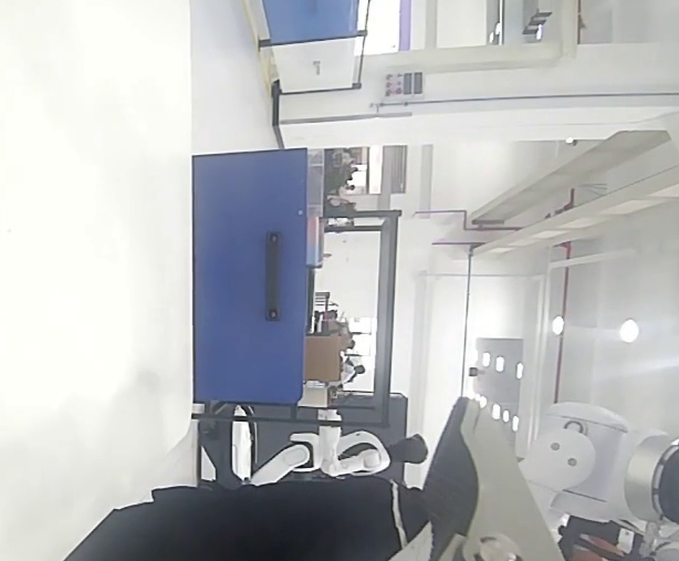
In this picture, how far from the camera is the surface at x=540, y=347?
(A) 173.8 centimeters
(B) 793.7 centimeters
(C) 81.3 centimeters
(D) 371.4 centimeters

(B)

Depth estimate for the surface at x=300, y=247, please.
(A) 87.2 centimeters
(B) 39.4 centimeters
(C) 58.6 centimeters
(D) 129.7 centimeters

(A)

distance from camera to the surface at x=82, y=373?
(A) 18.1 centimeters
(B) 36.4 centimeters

(B)

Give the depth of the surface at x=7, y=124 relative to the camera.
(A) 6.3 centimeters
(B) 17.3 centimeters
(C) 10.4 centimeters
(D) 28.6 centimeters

(D)

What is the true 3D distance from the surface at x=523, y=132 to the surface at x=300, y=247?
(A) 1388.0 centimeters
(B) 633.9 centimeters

(B)

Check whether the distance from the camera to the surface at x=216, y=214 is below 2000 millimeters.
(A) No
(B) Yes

(B)

